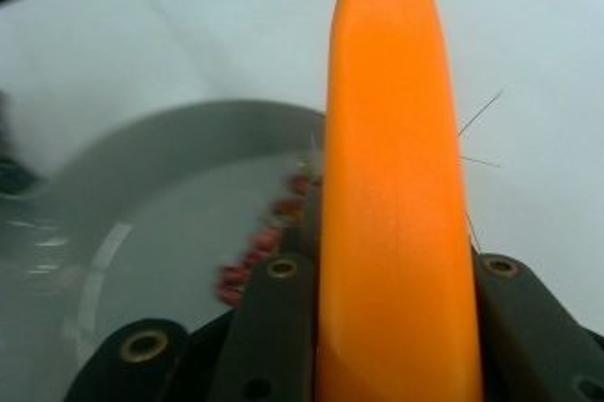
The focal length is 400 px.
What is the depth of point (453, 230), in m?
0.07
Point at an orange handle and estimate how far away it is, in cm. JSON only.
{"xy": [399, 353], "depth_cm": 6.2}
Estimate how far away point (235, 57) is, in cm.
25.1
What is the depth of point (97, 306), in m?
0.18
